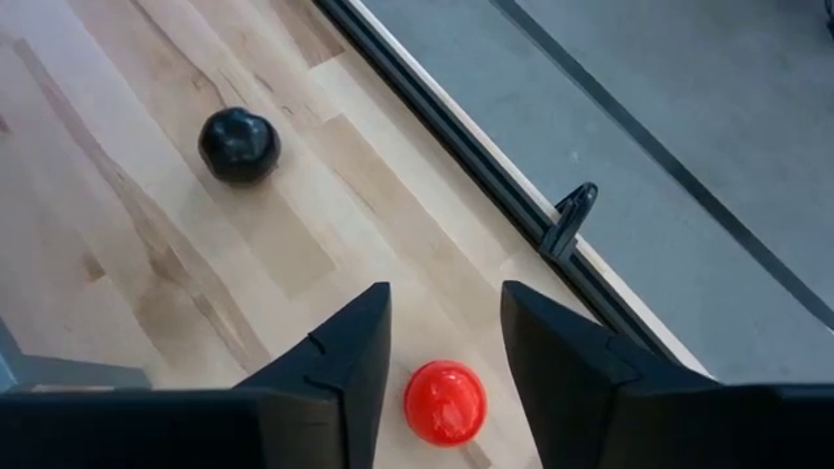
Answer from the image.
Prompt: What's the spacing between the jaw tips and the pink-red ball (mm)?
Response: It's 185 millimeters.

